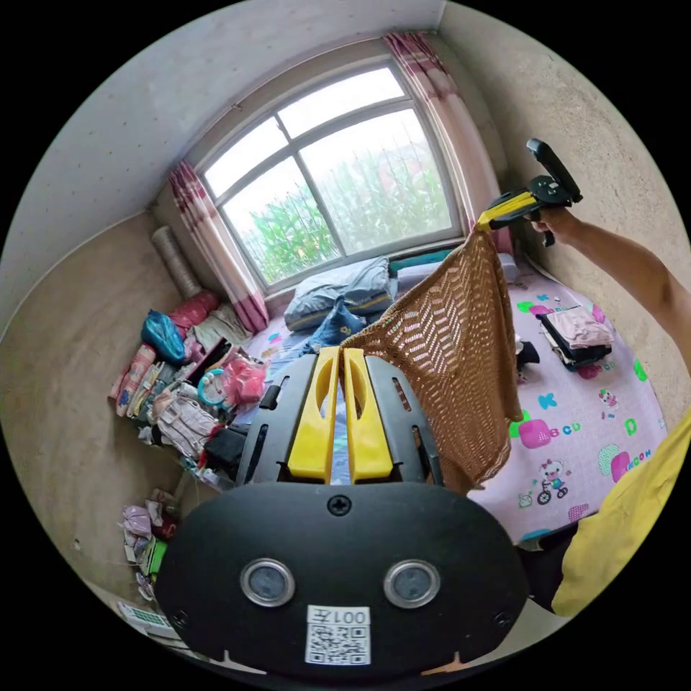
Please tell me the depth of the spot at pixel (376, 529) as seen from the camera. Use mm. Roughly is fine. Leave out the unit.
41
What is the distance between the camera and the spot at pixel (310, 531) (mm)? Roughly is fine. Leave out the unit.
40
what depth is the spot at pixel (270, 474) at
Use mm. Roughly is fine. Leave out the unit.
58
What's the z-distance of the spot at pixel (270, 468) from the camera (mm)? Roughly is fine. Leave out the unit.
60
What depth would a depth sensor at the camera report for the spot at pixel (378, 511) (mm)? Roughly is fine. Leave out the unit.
45
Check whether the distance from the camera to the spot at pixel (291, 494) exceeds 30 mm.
yes
